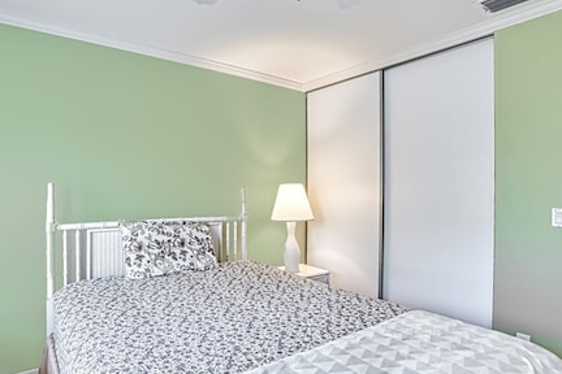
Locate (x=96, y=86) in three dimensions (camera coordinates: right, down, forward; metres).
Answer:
(-1.39, -0.76, 2.63)

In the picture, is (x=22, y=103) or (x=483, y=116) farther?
(x=483, y=116)

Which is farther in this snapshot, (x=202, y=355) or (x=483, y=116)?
(x=483, y=116)

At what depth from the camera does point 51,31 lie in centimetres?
242

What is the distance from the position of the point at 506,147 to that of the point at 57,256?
3163 millimetres

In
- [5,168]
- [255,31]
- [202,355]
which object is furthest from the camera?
[255,31]

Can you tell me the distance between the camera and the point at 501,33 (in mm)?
2674

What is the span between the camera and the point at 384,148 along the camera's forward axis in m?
3.43

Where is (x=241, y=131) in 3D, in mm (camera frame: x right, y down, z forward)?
(-402, -531, 3542)

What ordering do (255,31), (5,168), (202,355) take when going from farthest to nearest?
1. (255,31)
2. (5,168)
3. (202,355)

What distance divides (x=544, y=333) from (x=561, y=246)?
1.79ft

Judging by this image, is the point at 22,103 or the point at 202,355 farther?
the point at 22,103

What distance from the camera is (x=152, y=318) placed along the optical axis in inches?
62.7

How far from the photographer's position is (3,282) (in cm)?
223

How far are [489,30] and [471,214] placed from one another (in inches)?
50.4

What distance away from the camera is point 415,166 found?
3.22m

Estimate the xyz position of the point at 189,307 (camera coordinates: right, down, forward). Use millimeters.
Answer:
(-460, 595, 1772)

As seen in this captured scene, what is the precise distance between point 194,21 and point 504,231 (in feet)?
8.22

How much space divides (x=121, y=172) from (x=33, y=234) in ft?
2.47

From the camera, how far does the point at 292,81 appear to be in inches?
155

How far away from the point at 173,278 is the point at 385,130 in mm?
2238

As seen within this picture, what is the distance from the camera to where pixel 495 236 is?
8.83 feet

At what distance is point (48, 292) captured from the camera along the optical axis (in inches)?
86.5
